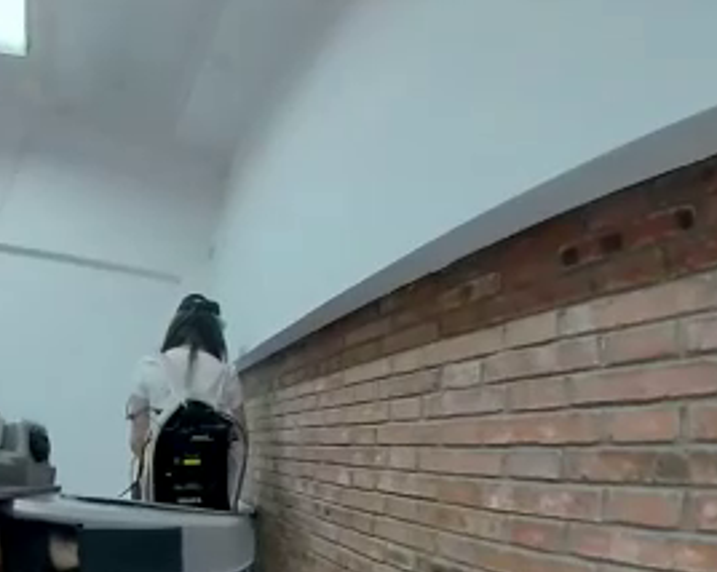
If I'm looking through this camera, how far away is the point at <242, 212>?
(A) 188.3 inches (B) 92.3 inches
B
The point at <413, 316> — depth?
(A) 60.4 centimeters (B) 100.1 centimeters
B
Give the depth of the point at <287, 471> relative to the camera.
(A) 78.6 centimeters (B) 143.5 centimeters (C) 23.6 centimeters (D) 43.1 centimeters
B
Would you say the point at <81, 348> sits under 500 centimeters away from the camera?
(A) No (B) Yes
B
